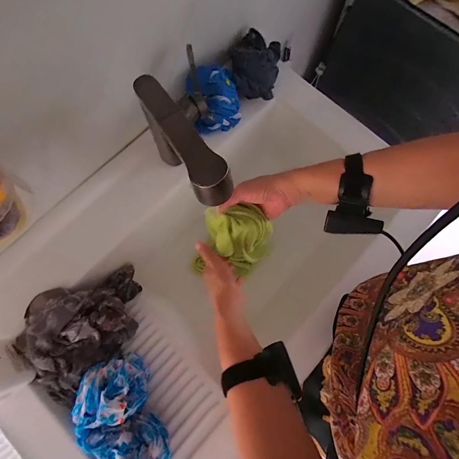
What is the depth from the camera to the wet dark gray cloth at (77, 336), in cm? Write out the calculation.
Opposite edges: (133, 265), (35, 380)
Actual size across the view ≈ 26.0 cm
Size in pixels = sqrt((133 - 35)^2 + (380 - 265)^2) = 151 px
Focal length ≈ 280 px
Distance from the camera = focal length * actual size / size in pixels = 280 * 26.0 / 151 = 48.2 cm
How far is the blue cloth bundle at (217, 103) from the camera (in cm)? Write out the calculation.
Opposite edges: (213, 64), (213, 133)
Actual size across the view ≈ 12.6 cm
Size in pixels = 133 - 64 = 69 px
Distance from the camera = focal length * actual size / size in pixels = 280 * 12.6 / 69 = 51.1 cm
